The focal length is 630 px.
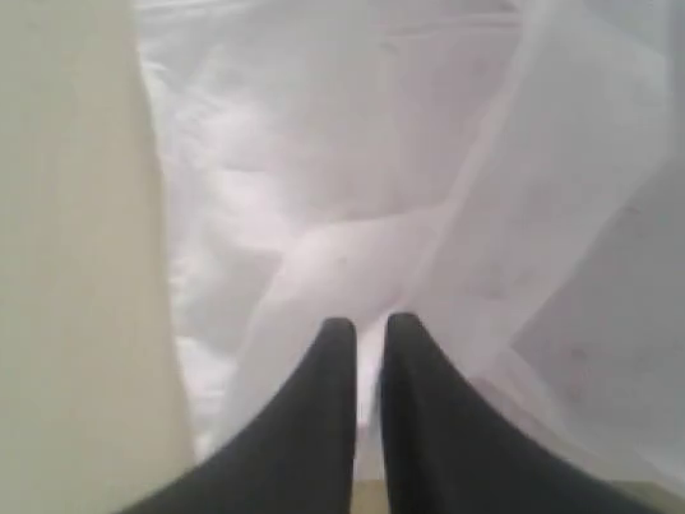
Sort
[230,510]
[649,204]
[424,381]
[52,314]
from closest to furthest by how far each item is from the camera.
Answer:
[230,510], [424,381], [649,204], [52,314]

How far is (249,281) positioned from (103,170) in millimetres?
82

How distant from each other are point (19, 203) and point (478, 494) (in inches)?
9.73

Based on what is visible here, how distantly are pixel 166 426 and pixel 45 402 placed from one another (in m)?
0.053

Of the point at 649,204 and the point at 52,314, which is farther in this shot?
the point at 52,314

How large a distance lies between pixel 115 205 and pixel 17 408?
83 millimetres

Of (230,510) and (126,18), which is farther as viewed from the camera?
(126,18)

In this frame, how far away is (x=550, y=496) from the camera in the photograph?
0.066 meters

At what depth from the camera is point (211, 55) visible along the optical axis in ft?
0.796

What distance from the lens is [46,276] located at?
0.248 metres

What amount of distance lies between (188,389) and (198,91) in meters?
0.111

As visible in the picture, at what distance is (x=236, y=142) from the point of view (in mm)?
230

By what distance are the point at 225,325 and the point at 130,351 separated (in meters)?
0.038

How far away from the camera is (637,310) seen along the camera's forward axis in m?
0.176

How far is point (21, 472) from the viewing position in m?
0.234

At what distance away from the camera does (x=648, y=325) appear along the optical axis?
17.4 centimetres

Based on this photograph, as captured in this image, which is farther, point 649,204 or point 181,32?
point 181,32

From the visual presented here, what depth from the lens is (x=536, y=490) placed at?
67 mm

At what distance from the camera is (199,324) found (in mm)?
220

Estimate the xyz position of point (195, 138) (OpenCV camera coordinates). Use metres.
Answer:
(-0.054, -0.044, 0.235)

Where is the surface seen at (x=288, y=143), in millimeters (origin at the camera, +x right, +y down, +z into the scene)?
(-19, -41, 225)

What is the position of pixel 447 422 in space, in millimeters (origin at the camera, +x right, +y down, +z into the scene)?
(14, 22, 85)

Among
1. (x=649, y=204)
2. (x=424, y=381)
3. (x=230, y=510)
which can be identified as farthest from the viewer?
(x=649, y=204)
